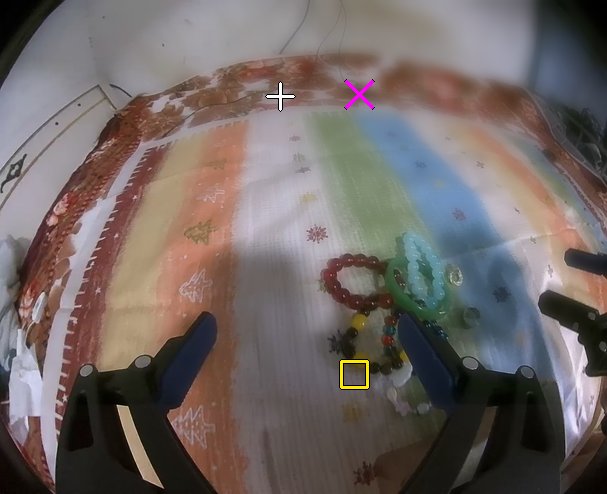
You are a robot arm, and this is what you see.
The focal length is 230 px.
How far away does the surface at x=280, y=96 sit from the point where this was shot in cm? About 54.2 cm from the camera.
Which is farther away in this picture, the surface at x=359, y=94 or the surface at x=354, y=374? The surface at x=359, y=94 is deeper.
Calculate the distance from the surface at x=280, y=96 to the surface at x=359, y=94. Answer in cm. It's about 22.7 cm.
